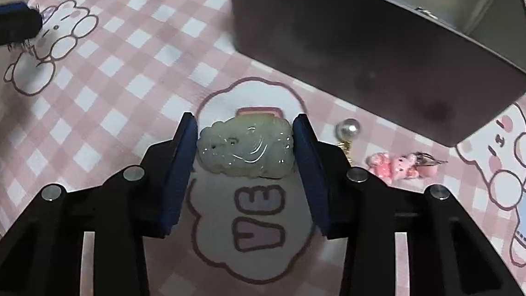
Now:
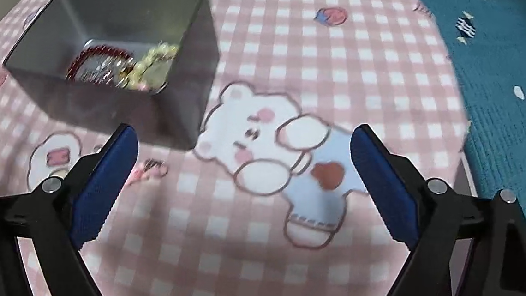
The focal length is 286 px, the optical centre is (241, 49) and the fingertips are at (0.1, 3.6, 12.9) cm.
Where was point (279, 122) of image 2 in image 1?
[516, 134]
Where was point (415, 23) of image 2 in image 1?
out of view
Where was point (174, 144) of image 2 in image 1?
[440, 136]
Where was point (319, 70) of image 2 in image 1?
out of view
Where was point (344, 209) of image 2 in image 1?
out of view
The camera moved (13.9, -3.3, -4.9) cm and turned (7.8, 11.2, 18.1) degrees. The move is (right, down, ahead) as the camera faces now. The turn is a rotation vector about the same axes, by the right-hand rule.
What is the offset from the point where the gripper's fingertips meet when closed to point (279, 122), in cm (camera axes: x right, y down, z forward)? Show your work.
In image 1: (516, 134)
Lens distortion: too large to triangulate
Estimated depth ≈ 19.1 cm
Right of the camera = (x - centre x) × depth / focal length = (279 - 241) × 19.1 / 286 = 2.5 cm
Down from the camera = (y - centre y) × depth / focal length = (122 - 49) × 19.1 / 286 = 4.9 cm
From the fingertips = (right, down, depth) - fingertips = (2.5, 4.9, 19.1) - (0.1, 3.6, 12.9) = (2.4, 1.3, 6.2) cm
Between the fingers? no
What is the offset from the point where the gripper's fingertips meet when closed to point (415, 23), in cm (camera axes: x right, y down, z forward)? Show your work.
In image 1: out of view, so can't triangulate
Estimated depth ≈ 24.7 cm
Right of the camera ≈ 17.4 cm
Down from the camera ≈ -2.6 cm
From the fingertips = (right, down, depth) - fingertips = (17.4, -2.6, 24.7) - (0.1, 3.6, 12.9) = (17.3, -6.2, 11.8) cm
Between the fingers? no
